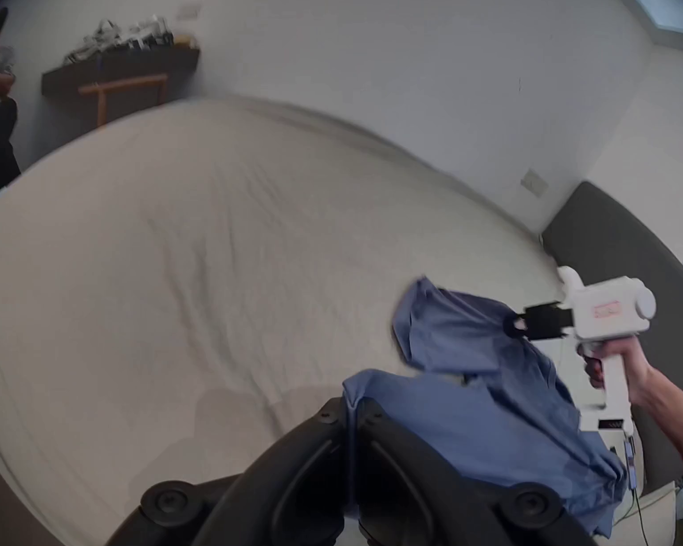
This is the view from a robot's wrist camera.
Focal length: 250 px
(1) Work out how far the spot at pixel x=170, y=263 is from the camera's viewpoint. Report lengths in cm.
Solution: About 26 centimetres.
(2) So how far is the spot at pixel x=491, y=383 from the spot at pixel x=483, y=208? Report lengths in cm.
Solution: Close to 97 centimetres.
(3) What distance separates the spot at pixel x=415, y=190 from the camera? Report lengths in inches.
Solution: 30 inches from the camera.
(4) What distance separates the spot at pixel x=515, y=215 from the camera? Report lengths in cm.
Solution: About 124 centimetres.
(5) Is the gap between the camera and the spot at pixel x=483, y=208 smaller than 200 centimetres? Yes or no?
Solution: yes
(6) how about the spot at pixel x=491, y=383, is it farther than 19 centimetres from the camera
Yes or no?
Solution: yes
